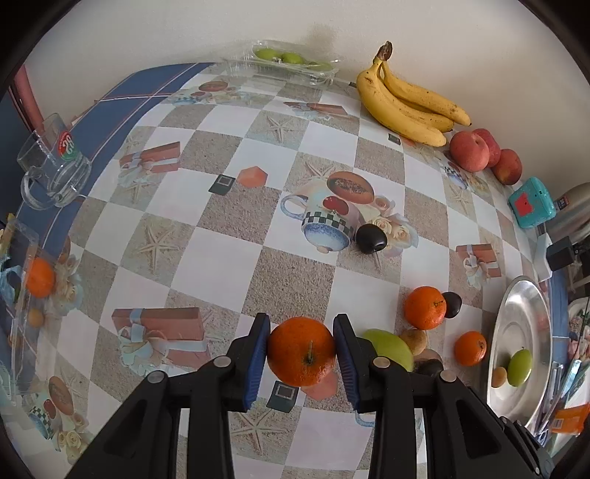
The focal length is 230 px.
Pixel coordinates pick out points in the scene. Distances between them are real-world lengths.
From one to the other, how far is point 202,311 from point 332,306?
106 mm

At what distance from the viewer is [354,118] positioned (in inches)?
10.94

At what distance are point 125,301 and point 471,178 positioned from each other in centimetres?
49.2

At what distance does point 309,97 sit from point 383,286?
29.5 cm

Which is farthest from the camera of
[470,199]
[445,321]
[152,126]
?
[470,199]

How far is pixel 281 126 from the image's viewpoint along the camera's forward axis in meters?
0.245

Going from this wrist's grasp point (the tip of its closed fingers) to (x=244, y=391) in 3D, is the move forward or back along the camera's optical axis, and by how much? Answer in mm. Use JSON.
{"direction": "back", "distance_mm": 64}

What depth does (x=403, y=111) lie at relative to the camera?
0.268 meters

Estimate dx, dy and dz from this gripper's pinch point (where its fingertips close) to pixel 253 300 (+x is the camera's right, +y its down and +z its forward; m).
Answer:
(-0.036, -0.002, 0.046)

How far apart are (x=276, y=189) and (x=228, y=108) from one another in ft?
0.516

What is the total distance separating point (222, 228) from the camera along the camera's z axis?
0.636 feet

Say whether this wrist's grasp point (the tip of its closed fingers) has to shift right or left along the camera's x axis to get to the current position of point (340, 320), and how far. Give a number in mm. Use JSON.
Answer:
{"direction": "right", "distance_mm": 21}

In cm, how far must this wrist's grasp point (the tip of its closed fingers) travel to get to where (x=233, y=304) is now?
6.7

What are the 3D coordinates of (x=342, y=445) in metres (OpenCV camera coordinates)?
(0.037, 0.157, 0.141)

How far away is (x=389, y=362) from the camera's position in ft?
0.243

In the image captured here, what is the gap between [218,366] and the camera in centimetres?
7.3

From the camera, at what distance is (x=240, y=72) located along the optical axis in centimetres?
29.9

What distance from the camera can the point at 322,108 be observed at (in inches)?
10.89

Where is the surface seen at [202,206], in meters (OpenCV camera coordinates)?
(-0.091, -0.050, 0.198)

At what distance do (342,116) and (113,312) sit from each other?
0.365 metres

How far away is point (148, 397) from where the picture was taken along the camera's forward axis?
52 millimetres

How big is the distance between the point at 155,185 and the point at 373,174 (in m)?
0.243

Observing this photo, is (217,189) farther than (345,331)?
Yes

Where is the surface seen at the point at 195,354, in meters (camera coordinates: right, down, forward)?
(-0.082, 0.075, 0.154)

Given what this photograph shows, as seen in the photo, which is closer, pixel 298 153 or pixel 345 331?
pixel 345 331

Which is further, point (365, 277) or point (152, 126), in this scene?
point (152, 126)

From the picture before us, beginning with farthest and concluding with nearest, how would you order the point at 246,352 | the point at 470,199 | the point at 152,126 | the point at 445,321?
the point at 470,199, the point at 152,126, the point at 445,321, the point at 246,352
